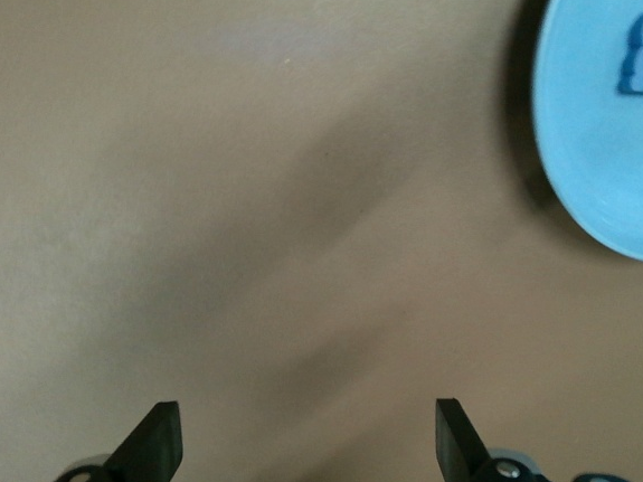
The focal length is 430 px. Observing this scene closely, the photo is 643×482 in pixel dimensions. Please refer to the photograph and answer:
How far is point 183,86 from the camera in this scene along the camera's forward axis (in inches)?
8.00

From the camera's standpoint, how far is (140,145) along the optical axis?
21.1cm

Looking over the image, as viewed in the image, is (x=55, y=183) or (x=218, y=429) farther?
(x=218, y=429)

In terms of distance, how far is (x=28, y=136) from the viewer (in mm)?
207

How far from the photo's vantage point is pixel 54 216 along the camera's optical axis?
8.67 inches

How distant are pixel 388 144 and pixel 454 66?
0.157ft

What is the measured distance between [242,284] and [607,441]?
28.0cm

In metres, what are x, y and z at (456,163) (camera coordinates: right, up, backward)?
(0.070, 0.040, -0.221)

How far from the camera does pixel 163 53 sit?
19.8 cm

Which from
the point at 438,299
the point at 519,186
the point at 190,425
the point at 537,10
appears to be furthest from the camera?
the point at 190,425

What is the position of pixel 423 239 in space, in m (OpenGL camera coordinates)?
(0.056, 0.001, -0.235)

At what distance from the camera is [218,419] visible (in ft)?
0.88

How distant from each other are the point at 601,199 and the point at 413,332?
0.407 ft

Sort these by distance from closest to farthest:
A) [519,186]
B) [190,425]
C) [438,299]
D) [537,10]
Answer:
1. [537,10]
2. [519,186]
3. [438,299]
4. [190,425]

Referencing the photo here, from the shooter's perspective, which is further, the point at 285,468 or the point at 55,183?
the point at 285,468

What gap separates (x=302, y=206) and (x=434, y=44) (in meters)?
0.10

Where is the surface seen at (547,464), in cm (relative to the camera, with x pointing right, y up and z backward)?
(16.2, -16.1, -29.9)

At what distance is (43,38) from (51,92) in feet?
0.07

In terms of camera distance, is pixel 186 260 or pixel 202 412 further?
pixel 202 412

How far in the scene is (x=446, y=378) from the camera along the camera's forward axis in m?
0.27

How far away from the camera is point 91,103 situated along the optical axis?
0.668ft

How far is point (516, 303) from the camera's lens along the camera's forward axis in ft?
0.83

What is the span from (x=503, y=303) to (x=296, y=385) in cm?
13.4
